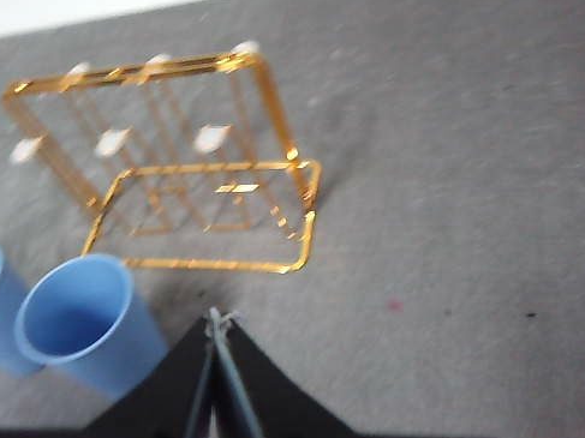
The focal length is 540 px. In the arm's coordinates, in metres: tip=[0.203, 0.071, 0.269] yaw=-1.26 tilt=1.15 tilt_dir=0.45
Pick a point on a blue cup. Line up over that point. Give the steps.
Blue cup: pixel (84, 322)
Where the gripper would land: below the picture
Offset right in the picture ≈ -0.174 m
Offset up in the picture ≈ 0.166 m
Picture right, in the arm's axes = (cos(yaw), sin(yaw)) = (cos(-1.26), sin(-1.26)) = (0.306, -0.952)
Picture up, in the arm's axes = (-sin(yaw), cos(yaw)) = (0.952, 0.306)
Move = offset right · picture right + offset up · picture up = -0.174 · (0.306, -0.952) + 0.166 · (0.952, 0.306) = (0.105, 0.216) m
New position = tip + move = (0.203, 0.071) + (0.105, 0.216) = (0.308, 0.287) m
Distance to move = √(0.105² + 0.216²) = 0.240 m
Lined up before the move (within 0.02 m)? 0.240 ≥ 0.02, so no
